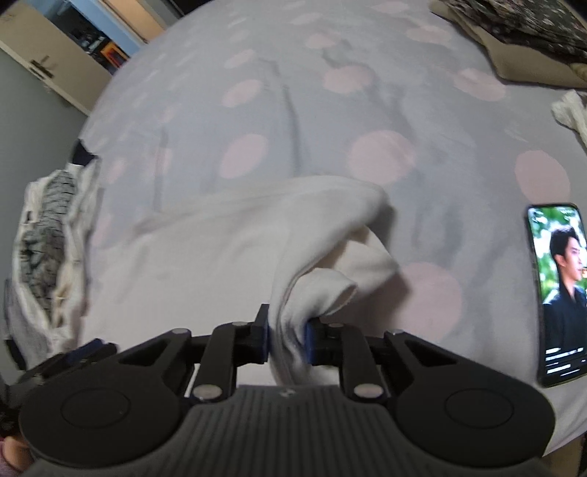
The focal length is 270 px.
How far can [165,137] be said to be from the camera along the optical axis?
1.493ft

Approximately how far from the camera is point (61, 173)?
511 millimetres

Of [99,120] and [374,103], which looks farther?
[99,120]

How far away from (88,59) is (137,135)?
2.327 meters

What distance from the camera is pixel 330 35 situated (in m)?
0.385

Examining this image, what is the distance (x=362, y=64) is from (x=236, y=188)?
26.1 cm

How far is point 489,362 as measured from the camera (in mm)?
164

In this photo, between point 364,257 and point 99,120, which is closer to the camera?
point 364,257

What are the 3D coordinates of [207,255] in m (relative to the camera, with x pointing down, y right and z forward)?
(0.007, -0.090, 0.303)

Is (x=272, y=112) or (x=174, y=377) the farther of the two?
(x=272, y=112)

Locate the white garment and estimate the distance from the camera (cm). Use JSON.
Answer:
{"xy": [206, 264], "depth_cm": 30.0}

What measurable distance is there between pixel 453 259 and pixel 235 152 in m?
0.292

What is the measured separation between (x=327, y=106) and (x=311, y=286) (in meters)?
0.280

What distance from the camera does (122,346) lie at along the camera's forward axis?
0.320m

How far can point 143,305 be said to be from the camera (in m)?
0.322

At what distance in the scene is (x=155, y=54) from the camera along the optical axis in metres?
0.839

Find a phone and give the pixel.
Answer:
(558, 294)

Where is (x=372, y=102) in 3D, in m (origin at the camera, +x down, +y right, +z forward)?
(-0.179, 0.102, 0.292)

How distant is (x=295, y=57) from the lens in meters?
0.394
